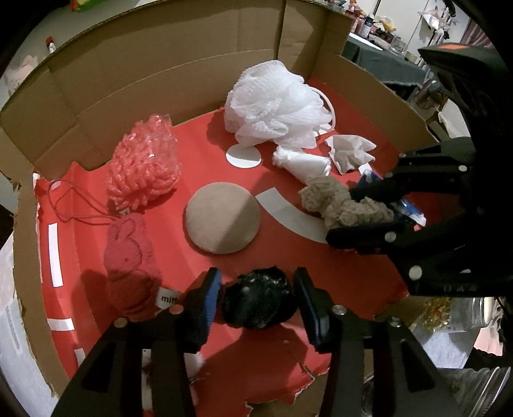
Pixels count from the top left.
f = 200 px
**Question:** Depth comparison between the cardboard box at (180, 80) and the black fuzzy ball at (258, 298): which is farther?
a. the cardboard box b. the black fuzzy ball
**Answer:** a

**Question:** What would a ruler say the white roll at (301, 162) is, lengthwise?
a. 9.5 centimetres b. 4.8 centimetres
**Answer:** b

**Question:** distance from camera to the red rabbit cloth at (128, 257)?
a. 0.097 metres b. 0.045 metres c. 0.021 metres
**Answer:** a

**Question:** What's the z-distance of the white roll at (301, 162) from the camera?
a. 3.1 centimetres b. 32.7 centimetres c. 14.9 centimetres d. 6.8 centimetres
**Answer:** c

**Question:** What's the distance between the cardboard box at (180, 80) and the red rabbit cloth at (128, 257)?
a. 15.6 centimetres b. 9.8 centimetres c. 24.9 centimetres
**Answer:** a

